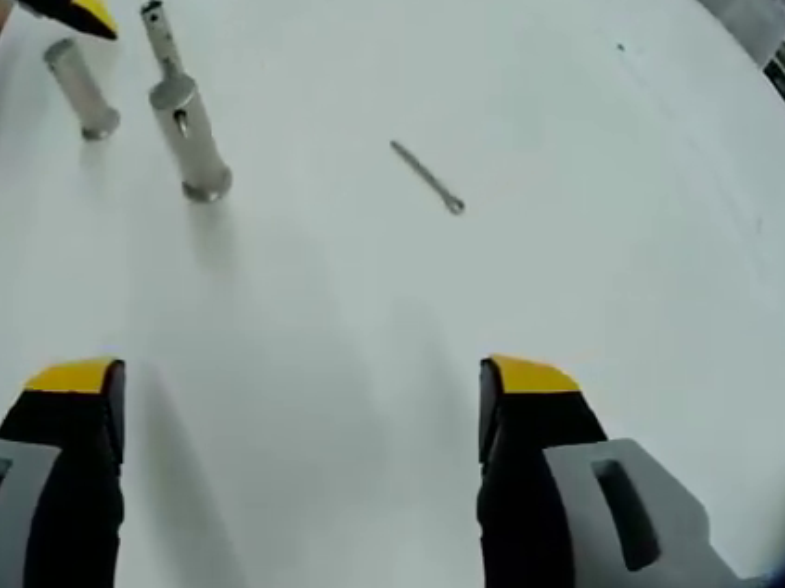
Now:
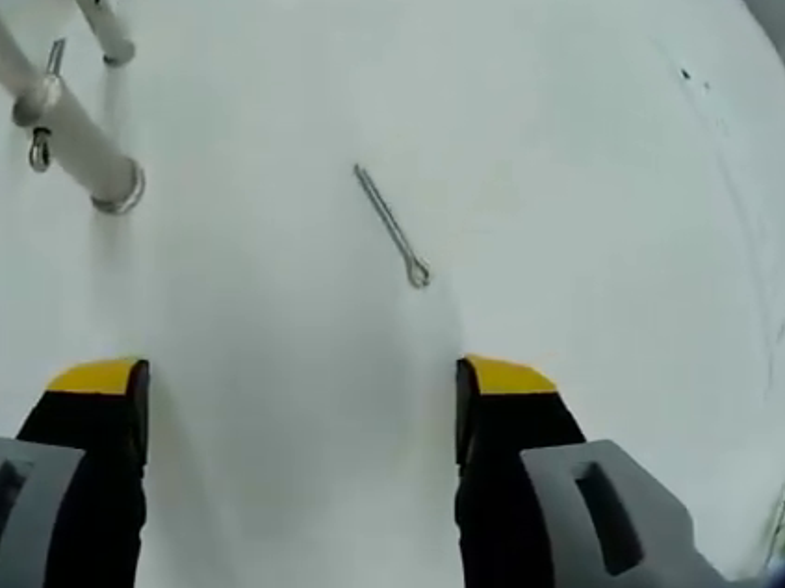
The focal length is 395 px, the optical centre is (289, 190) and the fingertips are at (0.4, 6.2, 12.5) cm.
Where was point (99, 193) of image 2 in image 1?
[193, 181]
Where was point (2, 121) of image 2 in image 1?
[71, 141]
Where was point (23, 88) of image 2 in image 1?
[90, 113]
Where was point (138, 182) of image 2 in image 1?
[227, 174]
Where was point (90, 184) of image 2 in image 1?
[184, 173]
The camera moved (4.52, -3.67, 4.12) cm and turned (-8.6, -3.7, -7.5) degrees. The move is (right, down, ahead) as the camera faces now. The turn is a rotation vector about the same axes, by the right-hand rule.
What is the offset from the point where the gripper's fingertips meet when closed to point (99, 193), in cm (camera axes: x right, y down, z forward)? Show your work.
Same point in image 1: (193, 181)
Lens distortion: too large to triangulate
Depth by eye ≈ 13.9 cm
Right of the camera ≈ -7.3 cm
Down from the camera ≈ 0.1 cm
From the fingertips = (right, down, depth) - fingertips = (-7.3, 0.1, 13.9) - (0.4, 6.2, 12.5) = (-7.7, -6.1, 1.4) cm
Between the fingers? no
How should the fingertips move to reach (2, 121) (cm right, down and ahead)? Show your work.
Same point in image 1: (71, 141)
Lens distortion: too large to triangulate
Depth by eye ≈ 17.9 cm
Right of the camera ≈ -16.3 cm
Down from the camera ≈ -4.0 cm
From the fingertips = (right, down, depth) - fingertips = (-16.3, -4.0, 17.9) - (0.4, 6.2, 12.5) = (-16.7, -10.2, 5.4) cm
Between the fingers? no
